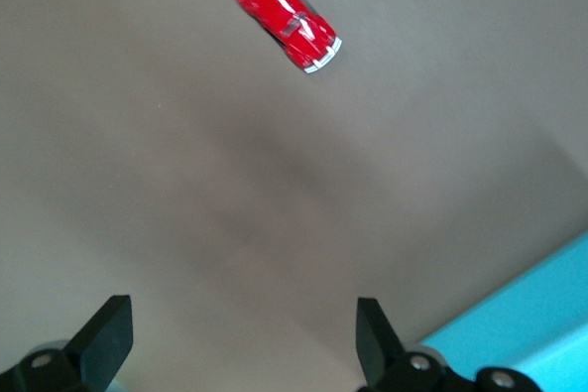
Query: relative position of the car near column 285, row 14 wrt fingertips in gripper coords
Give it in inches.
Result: 0.9 inches right, 6.8 inches up and 7.7 inches forward to get there.
